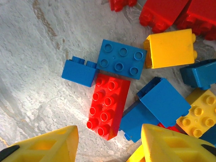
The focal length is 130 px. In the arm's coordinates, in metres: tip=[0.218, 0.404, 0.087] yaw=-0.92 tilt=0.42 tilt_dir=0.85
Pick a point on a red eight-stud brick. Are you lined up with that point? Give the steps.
Red eight-stud brick: at (108, 106)
Going straight down, the gripper lands at: (113, 115)
Offset right in the picture ≈ -0.006 m
Offset up in the picture ≈ 0.009 m
Picture right, in the arm's axes = (cos(yaw), sin(yaw)) = (cos(-0.92), sin(-0.92)) = (0.606, -0.796)
Picture up, in the arm's axes = (-sin(yaw), cos(yaw)) = (0.796, 0.606)
Move = offset right × picture right + offset up × picture up = -0.006 × (0.606, -0.796) + 0.009 × (0.796, 0.606) = (0.004, 0.010) m
Target = tip + move = (0.218, 0.404) + (0.004, 0.010) = (0.222, 0.414) m
Length of the move = √(0.004² + 0.010²) = 0.011 m
Lined up (within 0.02 m)? 0.011 < 0.02, so yes
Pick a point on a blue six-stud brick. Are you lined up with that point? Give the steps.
Blue six-stud brick: at (121, 59)
Going straight down, the gripper lands at: (113, 115)
Offset right in the picture ≈ 0.009 m
Offset up in the picture ≈ 0.057 m
Picture right, in the arm's axes = (cos(yaw), sin(yaw)) = (cos(-0.92), sin(-0.92)) = (0.606, -0.796)
Picture up, in the arm's axes = (-sin(yaw), cos(yaw)) = (0.796, 0.606)
Move = offset right × picture right + offset up × picture up = 0.009 × (0.606, -0.796) + 0.057 × (0.796, 0.606) = (0.051, 0.027) m
Target = tip + move = (0.218, 0.404) + (0.051, 0.027) = (0.269, 0.431) m
Length of the move = √(0.051² + 0.027²) = 0.058 m
Lined up (within 0.02 m)? 0.058 ≥ 0.02, so no
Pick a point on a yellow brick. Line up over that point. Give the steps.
Yellow brick: at (170, 47)
Going straight down, the gripper lands at: (113, 115)
Offset right in the picture ≈ 0.055 m
Offset up in the picture ≈ 0.065 m
Picture right, in the arm's axes = (cos(yaw), sin(yaw)) = (cos(-0.92), sin(-0.92)) = (0.606, -0.796)
Picture up, in the arm's axes = (-sin(yaw), cos(yaw)) = (0.796, 0.606)
Move = offset right × picture right + offset up × picture up = 0.055 × (0.606, -0.796) + 0.065 × (0.796, 0.606) = (0.085, -0.004) m
Target = tip + move = (0.218, 0.404) + (0.085, -0.004) = (0.303, 0.400) m
Length of the move = √(0.085² + (-0.004)²) = 0.085 m
Lined up already (within 0.02 m)? 0.085 ≥ 0.02, so no
